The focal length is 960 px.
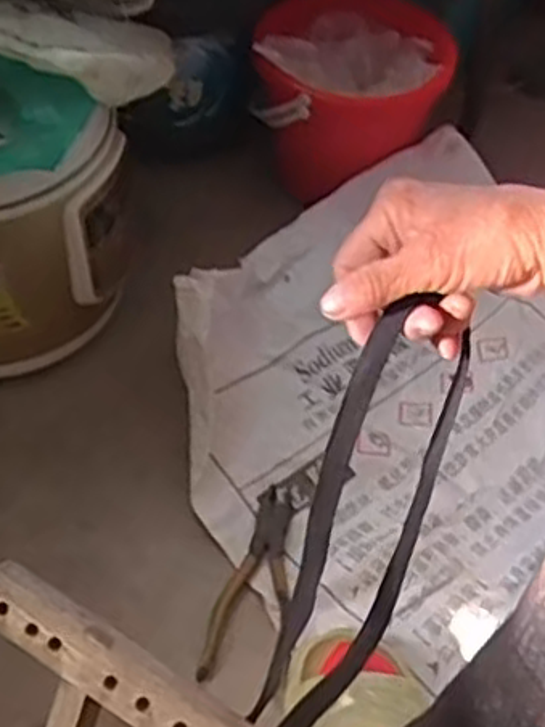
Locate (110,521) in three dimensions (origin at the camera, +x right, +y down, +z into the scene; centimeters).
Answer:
(-14.5, 14.2, 86.5)

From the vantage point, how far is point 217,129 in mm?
1121

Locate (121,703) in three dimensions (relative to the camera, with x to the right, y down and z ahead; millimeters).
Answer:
(-80, 180, 511)

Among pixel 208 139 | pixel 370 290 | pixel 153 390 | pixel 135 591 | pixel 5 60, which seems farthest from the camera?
pixel 208 139

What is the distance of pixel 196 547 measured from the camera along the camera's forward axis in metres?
0.850

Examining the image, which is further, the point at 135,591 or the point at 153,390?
the point at 153,390

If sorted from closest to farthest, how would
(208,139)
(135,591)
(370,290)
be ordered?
(370,290) < (135,591) < (208,139)

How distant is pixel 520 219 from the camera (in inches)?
17.07

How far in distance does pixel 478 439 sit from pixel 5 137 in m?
0.507

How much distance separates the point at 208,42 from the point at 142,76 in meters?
0.302

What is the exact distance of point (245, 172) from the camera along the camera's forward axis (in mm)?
1141

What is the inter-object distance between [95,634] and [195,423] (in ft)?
1.212

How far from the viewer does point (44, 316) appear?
0.902m

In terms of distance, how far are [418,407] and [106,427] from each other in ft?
0.993

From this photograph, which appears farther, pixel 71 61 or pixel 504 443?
pixel 504 443

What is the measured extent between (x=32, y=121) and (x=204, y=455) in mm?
330

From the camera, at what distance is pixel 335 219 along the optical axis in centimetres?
102.4

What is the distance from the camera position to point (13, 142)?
74.7cm

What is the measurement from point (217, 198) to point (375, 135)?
213 millimetres

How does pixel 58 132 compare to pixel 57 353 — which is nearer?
pixel 58 132

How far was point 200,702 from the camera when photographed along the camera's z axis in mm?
507

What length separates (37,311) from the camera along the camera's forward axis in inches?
35.02

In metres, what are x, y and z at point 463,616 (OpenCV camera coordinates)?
(0.162, 0.214, 0.806)
